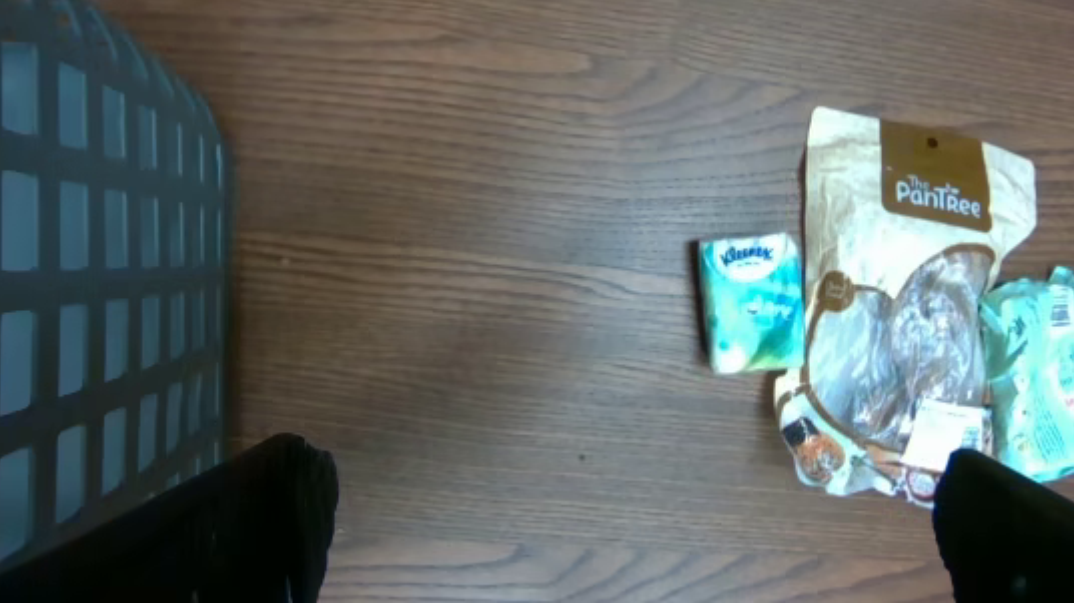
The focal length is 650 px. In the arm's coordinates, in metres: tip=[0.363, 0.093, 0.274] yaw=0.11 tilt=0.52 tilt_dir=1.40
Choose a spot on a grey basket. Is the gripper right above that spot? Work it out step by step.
Grey basket: at (107, 191)
Spot straight below the gripper: (550, 324)
Offset right in the image ≈ -0.145 m
Offset up in the image ≈ 0.054 m
Image right, in the arm's axes = (cos(yaw), sin(yaw)) = (cos(0.11), sin(0.11)) = (0.994, 0.110)
Image up, in the arm's axes = (-sin(yaw), cos(yaw)) = (-0.110, 0.994)
Move = offset right * image right + offset up * image up = -0.145 * (0.994, 0.110) + 0.054 * (-0.110, 0.994) = (-0.150, 0.038) m
New position = tip + move = (0.363, 0.093) + (-0.150, 0.038) = (0.213, 0.131) m
Distance to move = sqrt((-0.150)^2 + 0.038^2) = 0.155 m
Lined up (within 0.02 m)? 0.155 >= 0.02, so no
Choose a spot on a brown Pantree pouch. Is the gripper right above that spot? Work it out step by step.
Brown Pantree pouch: at (920, 195)
Spot straight below the gripper: (550, 324)
Offset right in the image ≈ 0.215 m
Offset up in the image ≈ 0.077 m
Image right, in the arm's axes = (cos(yaw), sin(yaw)) = (cos(0.11), sin(0.11)) = (0.994, 0.110)
Image up, in the arm's axes = (-sin(yaw), cos(yaw)) = (-0.110, 0.994)
Move = offset right * image right + offset up * image up = 0.215 * (0.994, 0.110) + 0.077 * (-0.110, 0.994) = (0.205, 0.100) m
New position = tip + move = (0.363, 0.093) + (0.205, 0.100) = (0.568, 0.193) m
Distance to move = sqrt(0.205^2 + 0.100^2) = 0.228 m
Lined up (within 0.02 m)? 0.228 >= 0.02, so no
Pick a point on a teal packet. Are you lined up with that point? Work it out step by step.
Teal packet: at (1046, 393)
Spot straight below the gripper: (550, 324)
Offset right in the image ≈ 0.299 m
Offset up in the image ≈ -0.042 m
Image right, in the arm's axes = (cos(yaw), sin(yaw)) = (cos(0.11), sin(0.11)) = (0.994, 0.110)
Image up, in the arm's axes = (-sin(yaw), cos(yaw)) = (-0.110, 0.994)
Move = offset right * image right + offset up * image up = 0.299 * (0.994, 0.110) + (-0.042) * (-0.110, 0.994) = (0.302, -0.009) m
New position = tip + move = (0.363, 0.093) + (0.302, -0.009) = (0.665, 0.084) m
Distance to move = sqrt(0.302^2 + (-0.009)^2) = 0.302 m
Lined up (within 0.02 m)? 0.302 >= 0.02, so no
